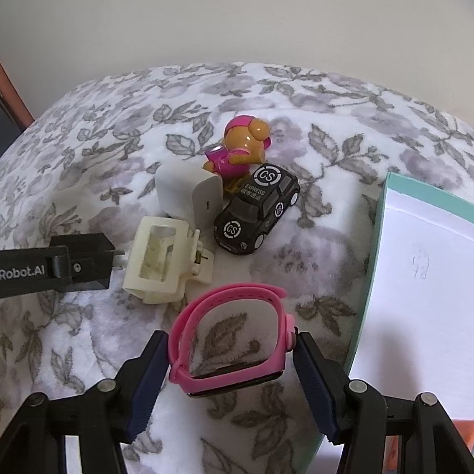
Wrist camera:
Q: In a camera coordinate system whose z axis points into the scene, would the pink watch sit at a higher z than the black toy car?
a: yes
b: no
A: b
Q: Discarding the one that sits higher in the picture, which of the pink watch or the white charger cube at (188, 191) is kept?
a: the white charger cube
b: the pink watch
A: b
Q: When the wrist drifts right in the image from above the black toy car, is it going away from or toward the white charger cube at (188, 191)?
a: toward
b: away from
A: b
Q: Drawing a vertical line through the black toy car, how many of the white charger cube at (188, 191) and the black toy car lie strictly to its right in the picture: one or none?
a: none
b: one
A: a
